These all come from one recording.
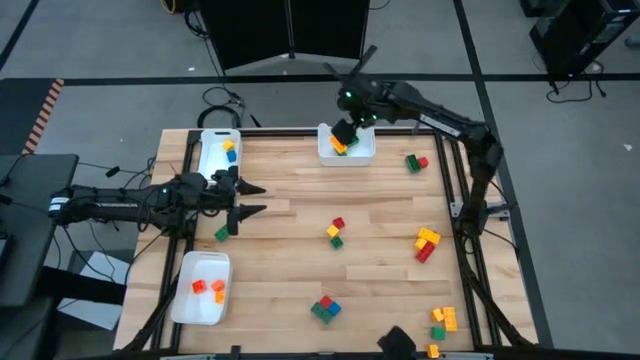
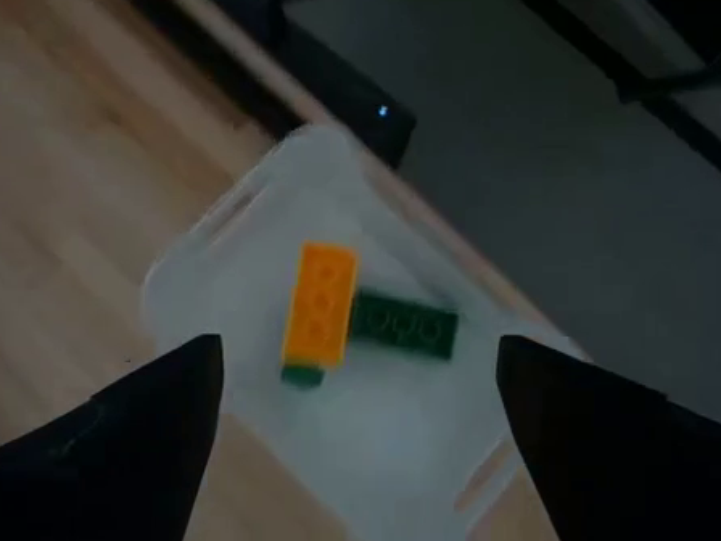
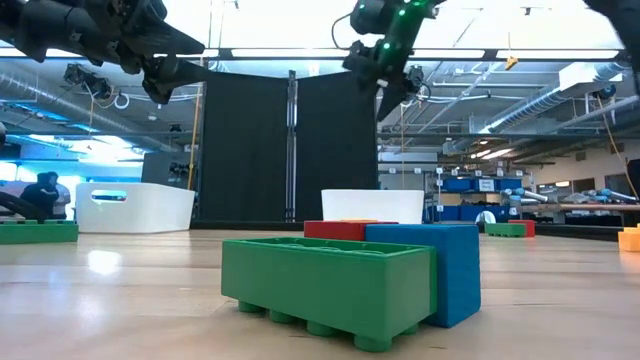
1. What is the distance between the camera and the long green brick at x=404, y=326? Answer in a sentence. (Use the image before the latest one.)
In camera coordinates, the long green brick at x=404, y=326 has a depth of 0.319 meters.
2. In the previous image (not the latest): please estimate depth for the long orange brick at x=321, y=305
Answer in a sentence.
Seen from the camera, the long orange brick at x=321, y=305 lies at a depth of 0.280 meters.
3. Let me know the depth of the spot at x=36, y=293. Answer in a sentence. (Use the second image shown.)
The distance from the camera to the spot at x=36, y=293 is 0.311 meters.
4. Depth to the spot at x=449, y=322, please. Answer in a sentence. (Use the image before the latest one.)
The photo places the spot at x=449, y=322 at a depth of 0.321 meters.
